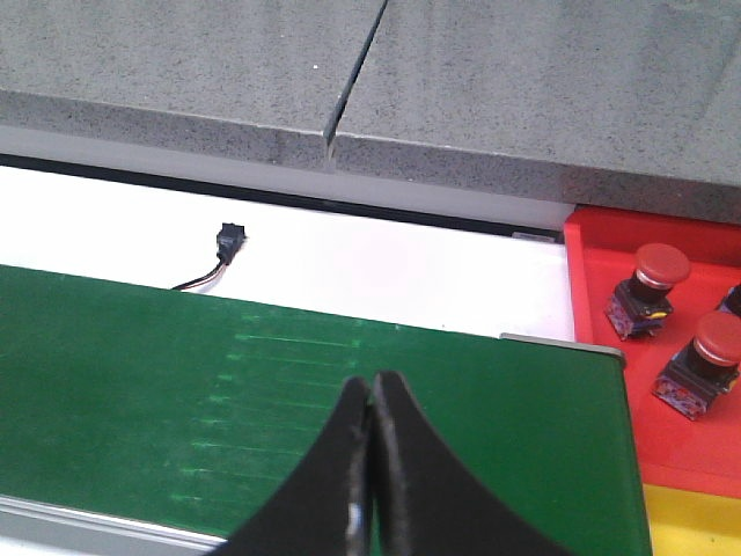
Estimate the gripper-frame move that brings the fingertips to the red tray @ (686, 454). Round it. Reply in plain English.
21 cm right, 19 cm down and 22 cm forward in the hand's frame.

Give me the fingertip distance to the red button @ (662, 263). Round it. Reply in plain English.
36 cm in a straight line.

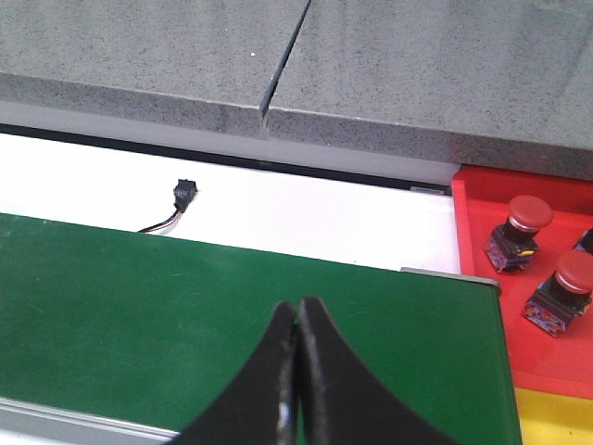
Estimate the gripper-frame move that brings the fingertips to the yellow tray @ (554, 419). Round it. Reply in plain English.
20 cm right, 20 cm down and 18 cm forward in the hand's frame.

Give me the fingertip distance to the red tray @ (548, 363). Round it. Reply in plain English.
36 cm in a straight line.

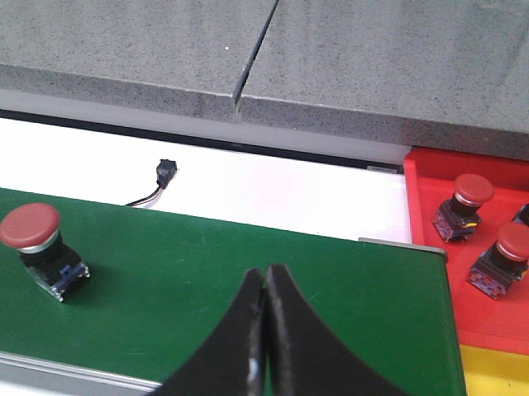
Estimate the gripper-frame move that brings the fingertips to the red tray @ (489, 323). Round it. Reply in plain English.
21 cm right, 19 cm down and 22 cm forward in the hand's frame.

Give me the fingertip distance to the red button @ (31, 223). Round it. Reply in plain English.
23 cm in a straight line.

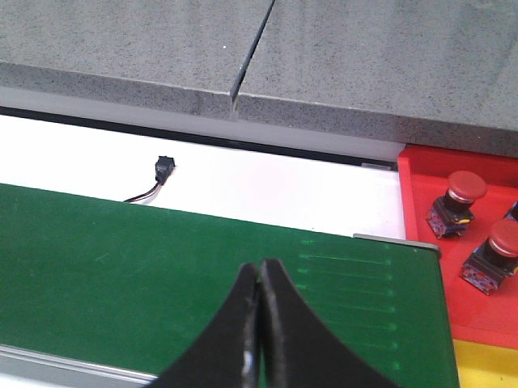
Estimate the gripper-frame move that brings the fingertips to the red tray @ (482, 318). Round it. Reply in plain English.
21 cm right, 19 cm down and 22 cm forward in the hand's frame.

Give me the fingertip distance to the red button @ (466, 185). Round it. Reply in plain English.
36 cm in a straight line.

